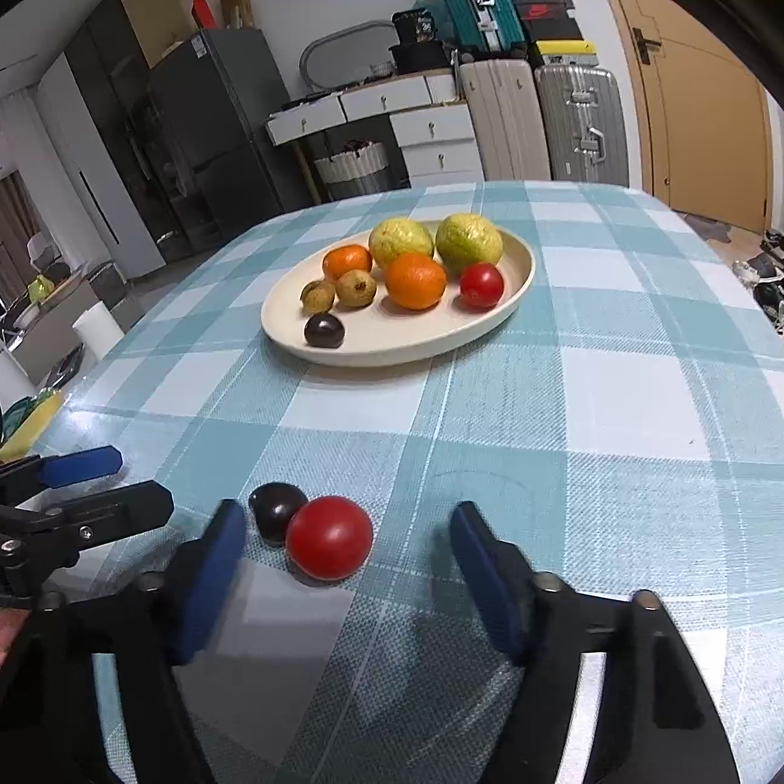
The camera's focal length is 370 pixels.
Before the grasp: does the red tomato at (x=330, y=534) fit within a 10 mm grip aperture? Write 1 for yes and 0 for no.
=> 0
